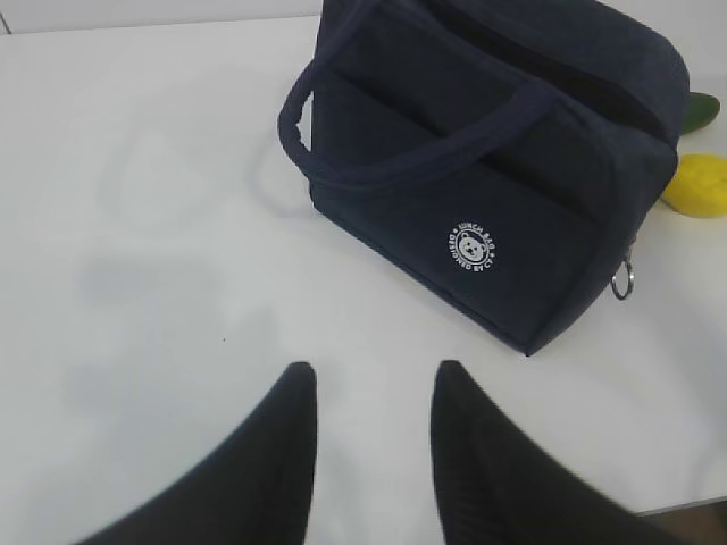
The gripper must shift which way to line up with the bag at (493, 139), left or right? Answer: Right.
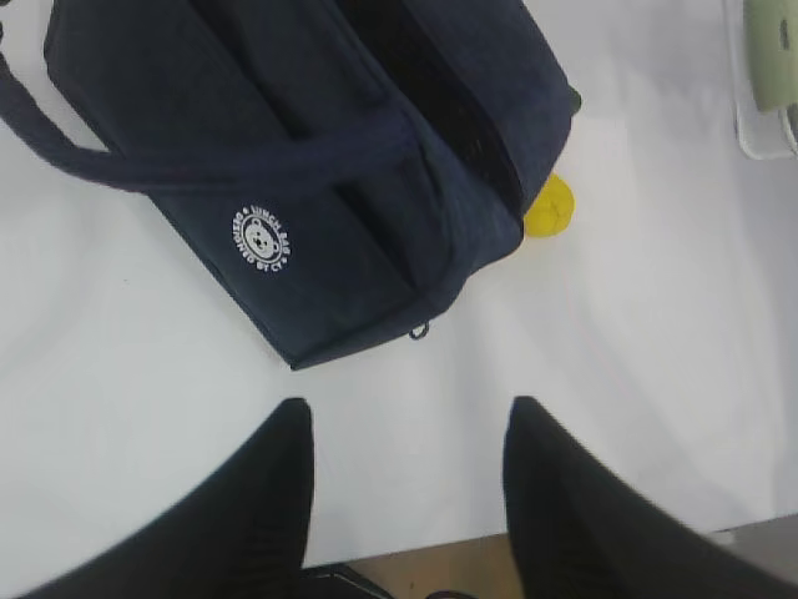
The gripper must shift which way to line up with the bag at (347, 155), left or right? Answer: Left.
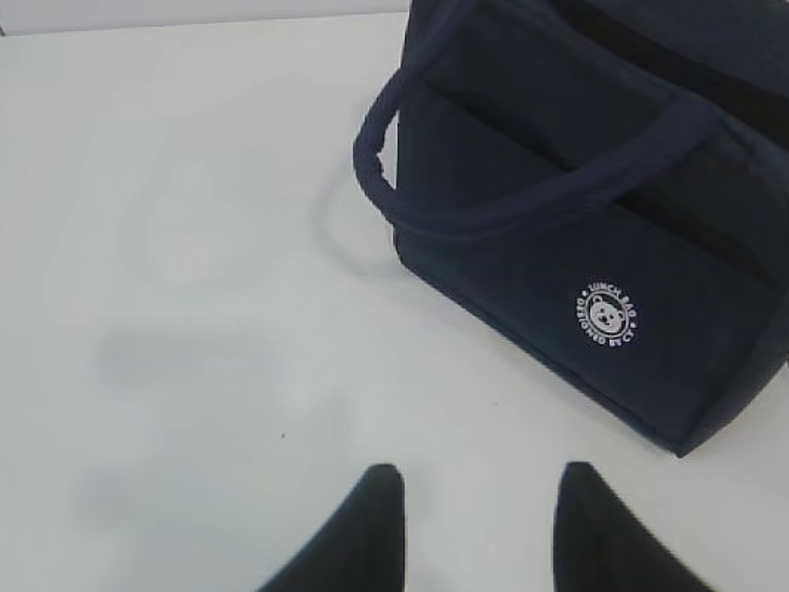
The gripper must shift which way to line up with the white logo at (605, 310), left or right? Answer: Right.
